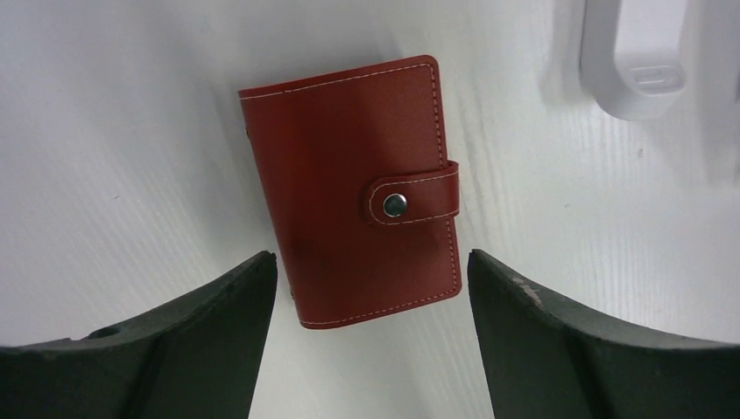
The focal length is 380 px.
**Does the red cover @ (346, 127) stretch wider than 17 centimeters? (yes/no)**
No

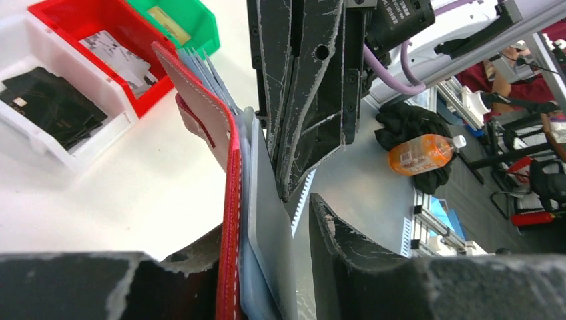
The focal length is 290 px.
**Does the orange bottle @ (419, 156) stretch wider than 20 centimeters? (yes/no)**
No

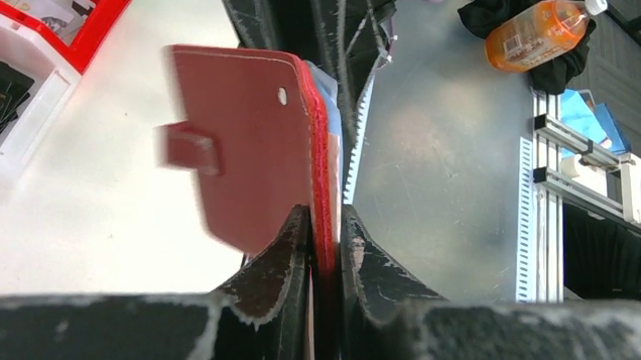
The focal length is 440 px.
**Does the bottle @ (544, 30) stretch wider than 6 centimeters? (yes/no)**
Yes

